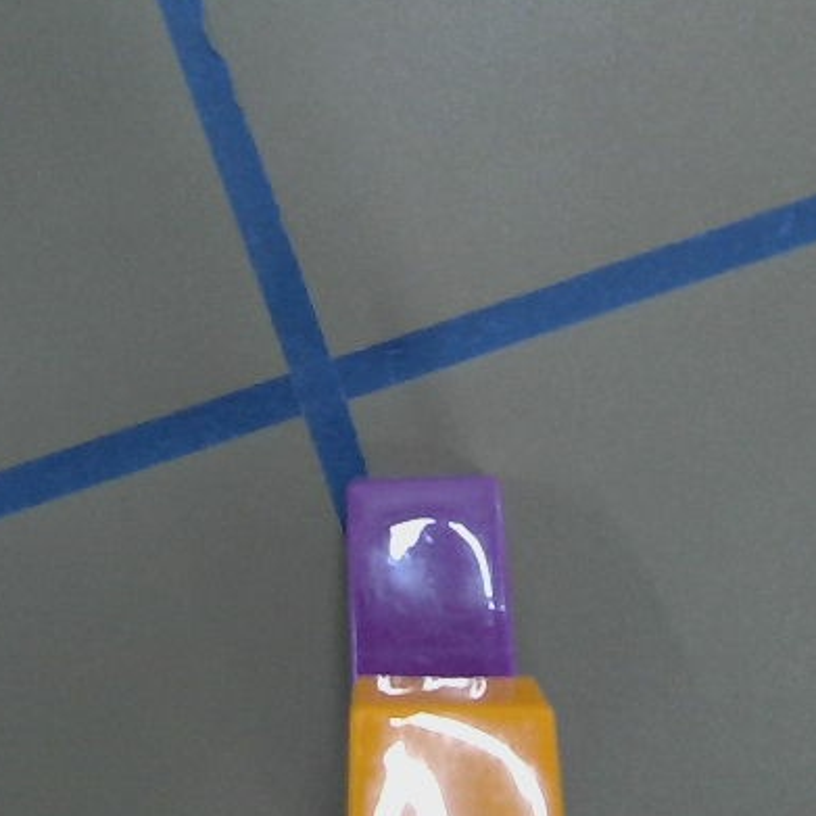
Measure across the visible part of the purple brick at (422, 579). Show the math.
Actual span ≈ 3.1 cm
Edges: (349, 582), (506, 576)
Span in the image = √((506 - 349)² + (582 - 576)²) = 157 px
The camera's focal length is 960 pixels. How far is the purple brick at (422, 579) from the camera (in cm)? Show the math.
Distance from the camera = focal length · actual span / span in the image = 960 · 3.1 / 157 = 19.0 cm
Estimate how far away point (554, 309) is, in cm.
21.7
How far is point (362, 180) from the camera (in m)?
0.219
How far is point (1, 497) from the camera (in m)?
0.220
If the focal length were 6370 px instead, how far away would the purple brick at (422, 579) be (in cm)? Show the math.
Distance from the camera = focal length · actual span / span in the image = 6370 · 3.1 / 157 = 125.8 cm
